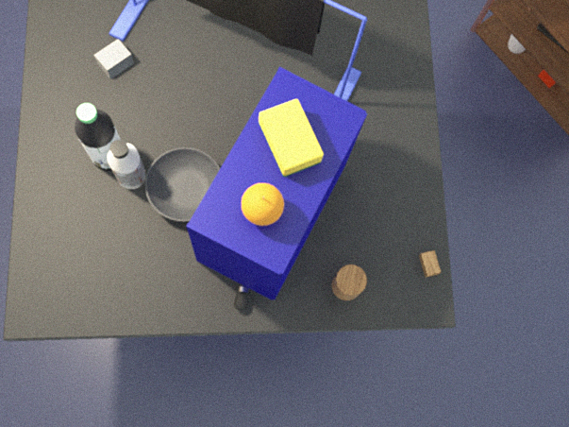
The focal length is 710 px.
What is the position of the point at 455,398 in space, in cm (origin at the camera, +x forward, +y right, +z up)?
(206.1, 50.2, -54.3)

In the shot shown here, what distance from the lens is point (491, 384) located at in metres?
2.078

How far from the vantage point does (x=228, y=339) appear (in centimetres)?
207.0

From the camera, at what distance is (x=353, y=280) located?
1280mm

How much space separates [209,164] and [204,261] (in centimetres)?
19.1

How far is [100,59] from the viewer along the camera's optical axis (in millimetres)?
1391

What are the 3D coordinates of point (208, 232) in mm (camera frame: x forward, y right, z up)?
(1084, -115, -29)

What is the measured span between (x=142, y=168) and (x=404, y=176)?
0.507 meters

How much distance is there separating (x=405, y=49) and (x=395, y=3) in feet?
0.359

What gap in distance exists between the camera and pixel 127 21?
1446 mm

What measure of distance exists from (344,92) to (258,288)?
1.453 ft

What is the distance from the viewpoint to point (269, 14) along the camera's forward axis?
1.236 m

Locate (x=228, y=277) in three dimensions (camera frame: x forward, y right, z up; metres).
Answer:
(1.327, -0.103, -0.118)

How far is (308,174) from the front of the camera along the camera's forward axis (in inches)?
44.03

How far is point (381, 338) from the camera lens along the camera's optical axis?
2095 mm

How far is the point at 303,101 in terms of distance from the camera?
45.31 inches

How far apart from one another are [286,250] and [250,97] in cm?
45.7

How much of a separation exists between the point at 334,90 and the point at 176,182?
0.370m
